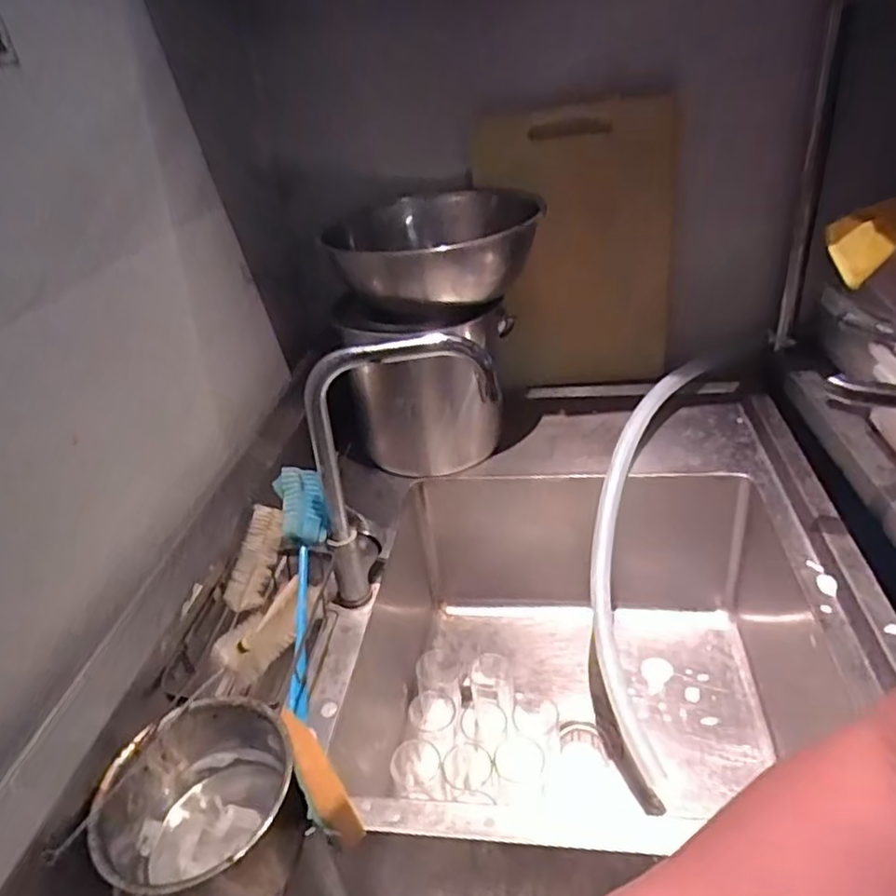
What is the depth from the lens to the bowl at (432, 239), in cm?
95.5
